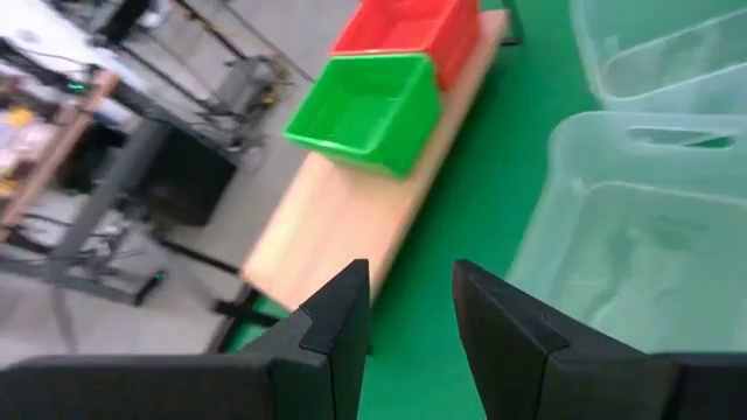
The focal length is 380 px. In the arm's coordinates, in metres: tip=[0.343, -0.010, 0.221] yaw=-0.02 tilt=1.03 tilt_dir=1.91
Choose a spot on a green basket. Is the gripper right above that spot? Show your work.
Green basket: at (364, 121)
Spot straight below the gripper: (547, 388)
Offset right in the picture ~ -0.125 m
Offset up in the picture ~ 0.289 m
Picture right, in the arm's axes = (cos(yaw), sin(yaw)) = (cos(-0.02), sin(-0.02)) = (1.000, -0.020)
Picture up, in the arm's axes = (-sin(yaw), cos(yaw)) = (0.020, 1.000)
Move = offset right * picture right + offset up * picture up = -0.125 * (1.000, -0.020) + 0.289 * (0.020, 1.000) = (-0.119, 0.291) m
Target = tip + move = (0.343, -0.010) + (-0.119, 0.291) = (0.224, 0.281) m
Length of the move = sqrt((-0.119)**2 + 0.291**2) = 0.314 m
Lined up (within 0.02 m)? 0.314 >= 0.02, so no
